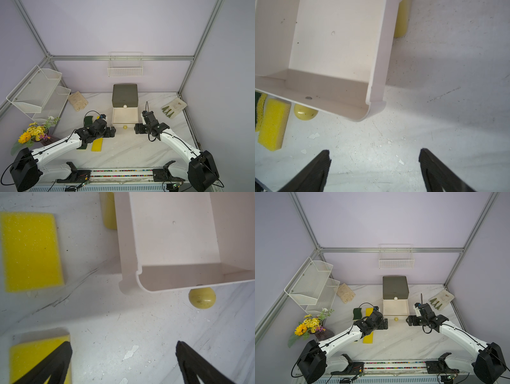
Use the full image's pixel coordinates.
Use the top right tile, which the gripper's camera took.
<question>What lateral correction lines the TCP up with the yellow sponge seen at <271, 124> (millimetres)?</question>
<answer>That's 270 mm left.</answer>
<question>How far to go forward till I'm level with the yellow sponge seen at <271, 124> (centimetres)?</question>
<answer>Around 15.4 cm to go.</answer>
